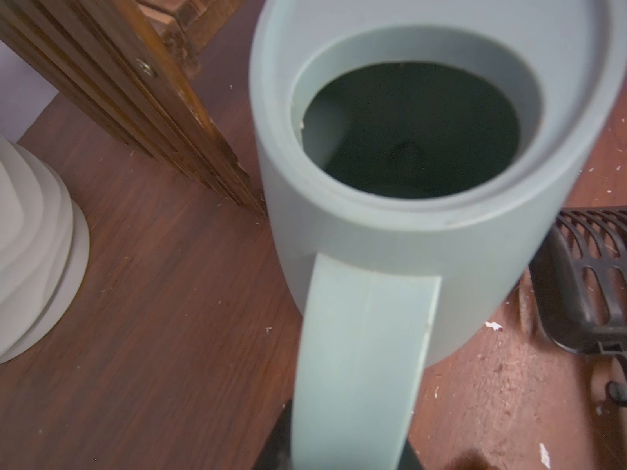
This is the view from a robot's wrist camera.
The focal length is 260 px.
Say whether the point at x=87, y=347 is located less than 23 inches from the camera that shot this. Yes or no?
yes

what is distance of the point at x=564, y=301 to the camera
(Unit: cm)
16.1 centimetres

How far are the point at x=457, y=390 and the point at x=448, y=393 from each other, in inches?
0.2 inches

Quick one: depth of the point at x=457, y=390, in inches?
6.6 inches

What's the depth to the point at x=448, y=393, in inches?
6.7 inches

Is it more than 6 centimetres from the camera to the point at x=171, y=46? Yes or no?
yes

